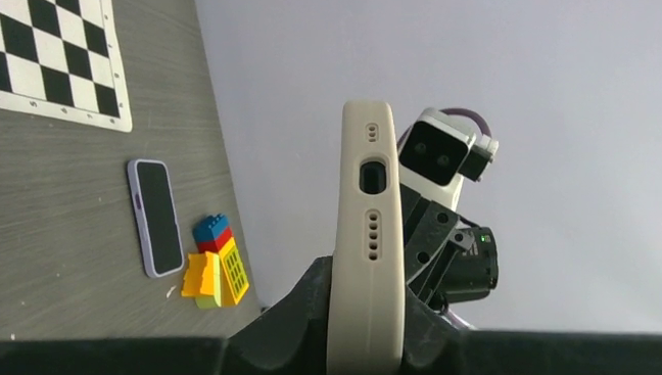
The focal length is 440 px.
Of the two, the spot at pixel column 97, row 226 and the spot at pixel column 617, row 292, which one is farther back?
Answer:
The spot at pixel column 617, row 292
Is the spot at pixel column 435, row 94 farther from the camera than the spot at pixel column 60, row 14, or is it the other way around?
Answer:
The spot at pixel column 435, row 94
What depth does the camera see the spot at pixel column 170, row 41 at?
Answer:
Roughly 74.0 cm
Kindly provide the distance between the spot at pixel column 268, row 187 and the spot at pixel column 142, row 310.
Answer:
Roughly 40.0 cm
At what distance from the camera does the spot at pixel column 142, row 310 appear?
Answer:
Roughly 54.4 cm
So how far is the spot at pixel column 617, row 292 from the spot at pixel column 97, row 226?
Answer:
Roughly 90.2 cm
